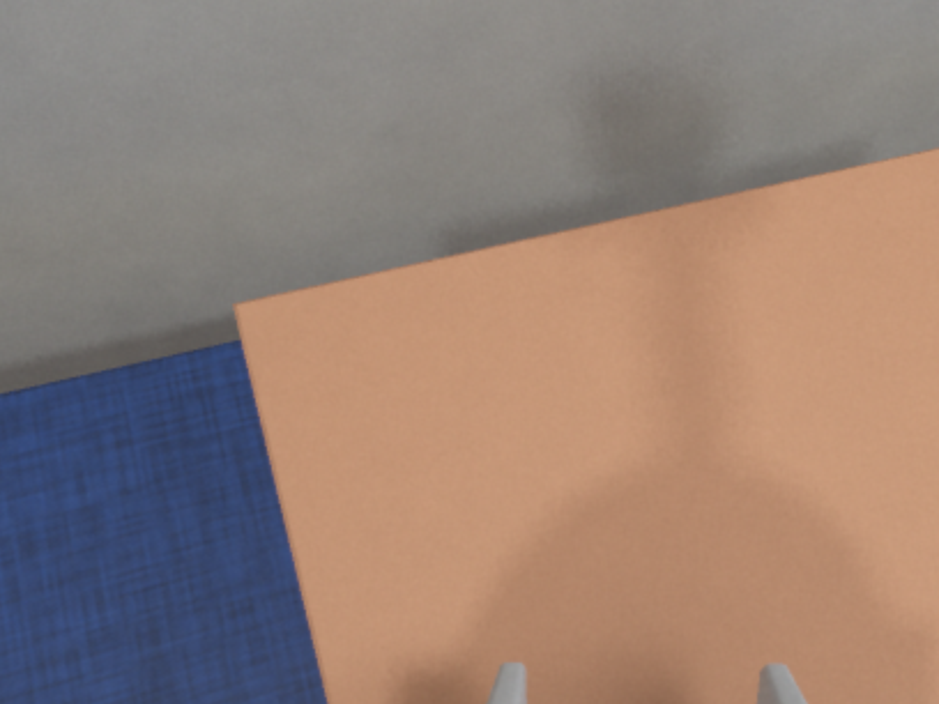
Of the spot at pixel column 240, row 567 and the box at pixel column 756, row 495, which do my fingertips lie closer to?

It would be the box.

